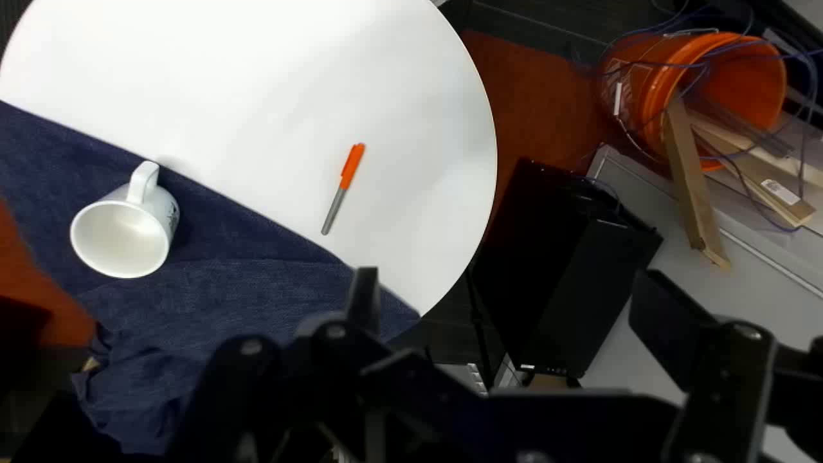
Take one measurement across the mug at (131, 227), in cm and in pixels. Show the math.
Actual size: about 9.1 cm
Edges: (106, 195), (160, 265)
Size in pixels = sqrt((160 - 106)^2 + (265 - 195)^2) = 88 px
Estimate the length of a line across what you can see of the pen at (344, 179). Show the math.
Actual size: about 13.6 cm
Edges: (322, 234), (360, 143)
Size in pixels = sqrt((360 - 322)^2 + (234 - 143)^2) = 99 px
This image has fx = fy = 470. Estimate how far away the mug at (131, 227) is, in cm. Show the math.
Depth = focal length * actual size / size in pixels = 470 * 9.1 / 88 = 48.6 cm
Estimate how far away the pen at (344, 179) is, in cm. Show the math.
Depth = focal length * actual size / size in pixels = 470 * 13.6 / 99 = 64.6 cm
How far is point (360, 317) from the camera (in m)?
0.125
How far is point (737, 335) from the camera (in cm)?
11.4
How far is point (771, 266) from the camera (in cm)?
99.8
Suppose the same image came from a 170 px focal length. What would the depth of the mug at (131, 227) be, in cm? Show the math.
Depth = focal length * actual size / size in pixels = 170 * 9.1 / 88 = 17.6 cm
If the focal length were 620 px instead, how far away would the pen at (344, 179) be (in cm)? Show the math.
Depth = focal length * actual size / size in pixels = 620 * 13.6 / 99 = 85.2 cm
